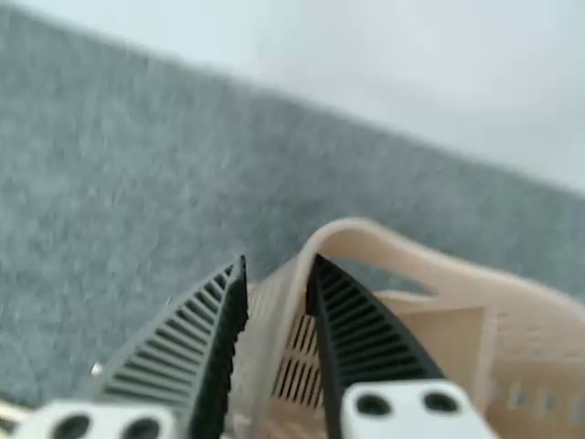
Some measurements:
true distance the point at (x=231, y=215) to the point at (x=98, y=274)	0.082 m
the point at (x=184, y=305) camera distance	0.106 m
the point at (x=231, y=215) depth estimate	0.258 m
camera proximity the point at (x=106, y=124) vs the point at (x=352, y=380)	the point at (x=352, y=380)
sensor-to-point at (x=122, y=305) distance	0.225 m
the point at (x=122, y=305) to the point at (x=184, y=305) dist	0.137 m
depth at the point at (x=270, y=194)	0.270 m
